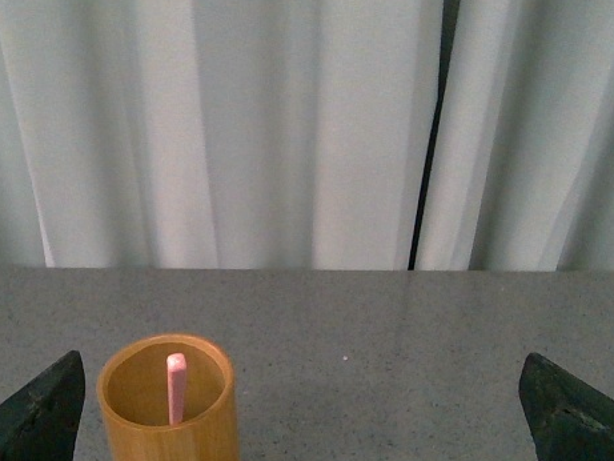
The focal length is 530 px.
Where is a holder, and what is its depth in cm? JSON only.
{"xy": [171, 449], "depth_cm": 29.0}
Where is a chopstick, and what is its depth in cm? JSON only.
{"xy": [176, 389], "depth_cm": 23.9}
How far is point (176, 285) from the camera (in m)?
0.636
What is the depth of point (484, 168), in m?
0.595
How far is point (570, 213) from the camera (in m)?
0.614
